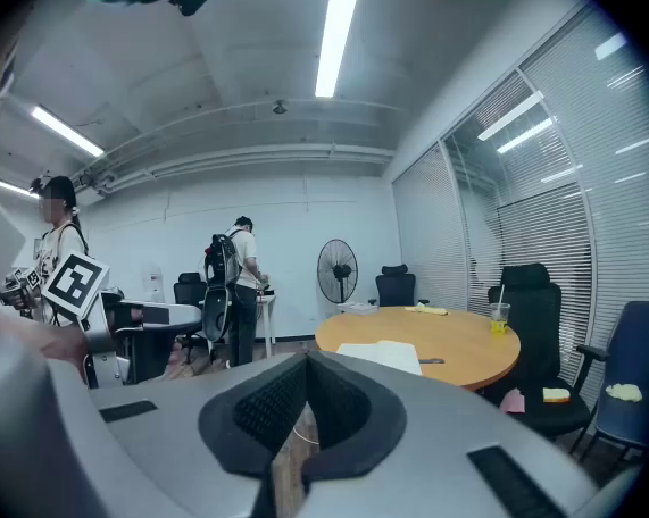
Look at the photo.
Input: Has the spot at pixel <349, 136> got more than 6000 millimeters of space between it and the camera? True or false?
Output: false
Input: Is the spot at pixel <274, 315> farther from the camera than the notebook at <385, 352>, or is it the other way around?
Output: the spot at pixel <274, 315>
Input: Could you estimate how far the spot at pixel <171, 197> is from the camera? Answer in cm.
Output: 222.7 centimeters
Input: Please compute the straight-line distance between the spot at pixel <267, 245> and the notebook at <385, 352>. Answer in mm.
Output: 2247 millimeters
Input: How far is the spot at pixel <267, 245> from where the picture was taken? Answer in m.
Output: 2.449 meters
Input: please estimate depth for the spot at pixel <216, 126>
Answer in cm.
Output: 188.7 centimeters
